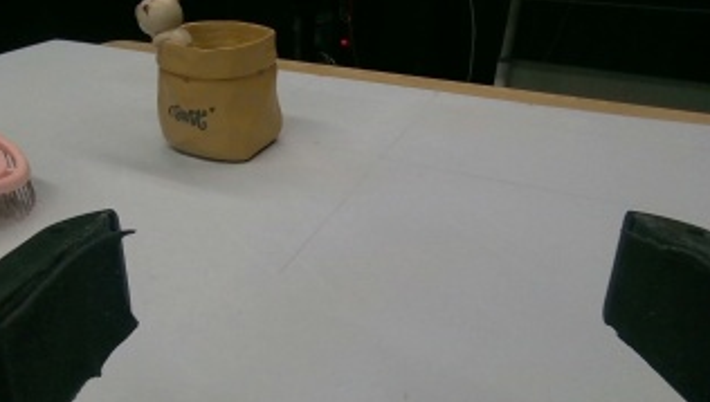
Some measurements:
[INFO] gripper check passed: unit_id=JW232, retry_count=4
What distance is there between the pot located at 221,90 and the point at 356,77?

Around 24.7 centimetres.

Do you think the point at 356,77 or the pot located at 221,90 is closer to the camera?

The pot located at 221,90, I think.

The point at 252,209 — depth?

That's 27.5 centimetres.

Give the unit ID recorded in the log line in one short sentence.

The unit ID is JW232.

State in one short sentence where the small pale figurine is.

The figurine is on the rim of the yellowish-brown container.

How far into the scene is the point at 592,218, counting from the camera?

Approximately 27.4 centimetres.

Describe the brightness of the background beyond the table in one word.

Dark

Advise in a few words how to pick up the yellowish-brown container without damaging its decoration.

Grip its sides gently, avoiding the figurine.

